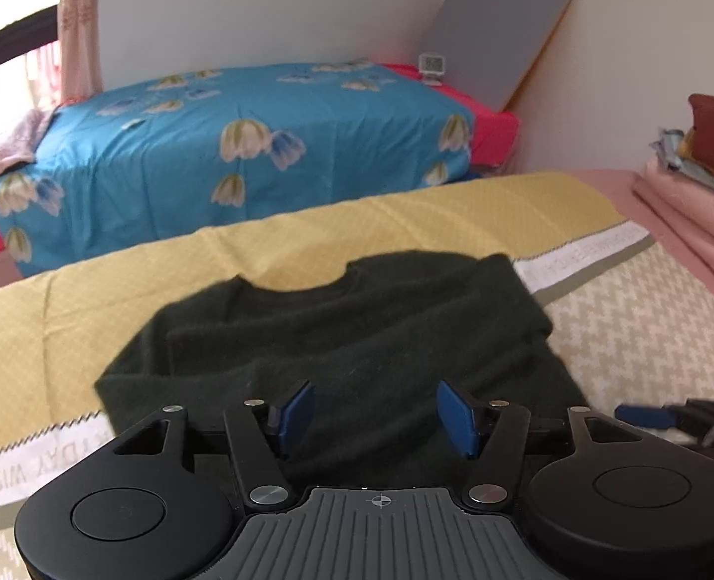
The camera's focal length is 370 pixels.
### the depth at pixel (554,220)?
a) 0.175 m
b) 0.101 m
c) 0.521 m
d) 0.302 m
c

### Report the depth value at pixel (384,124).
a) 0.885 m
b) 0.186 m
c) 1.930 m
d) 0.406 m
a

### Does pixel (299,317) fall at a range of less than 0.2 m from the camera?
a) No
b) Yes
a

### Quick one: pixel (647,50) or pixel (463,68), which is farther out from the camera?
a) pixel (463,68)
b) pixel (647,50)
a

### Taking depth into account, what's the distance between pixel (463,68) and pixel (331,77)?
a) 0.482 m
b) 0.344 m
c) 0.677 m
a

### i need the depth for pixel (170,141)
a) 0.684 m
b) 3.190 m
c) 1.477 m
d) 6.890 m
a

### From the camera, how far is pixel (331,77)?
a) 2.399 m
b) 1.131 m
b

